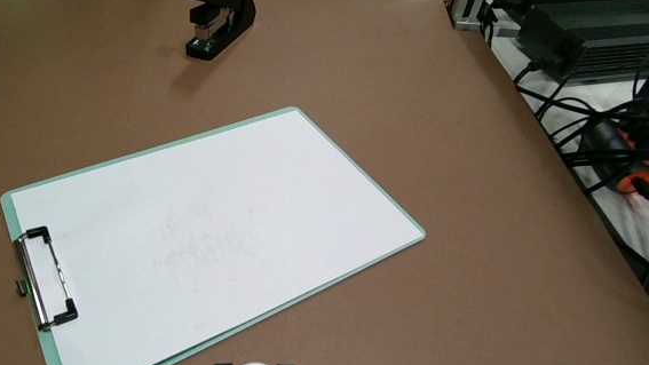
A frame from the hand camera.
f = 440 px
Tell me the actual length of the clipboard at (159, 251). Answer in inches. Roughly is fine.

approx. 12 inches

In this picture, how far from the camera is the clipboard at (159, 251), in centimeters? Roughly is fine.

approx. 36 centimeters

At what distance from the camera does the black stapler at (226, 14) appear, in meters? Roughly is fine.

approx. 0.58 meters

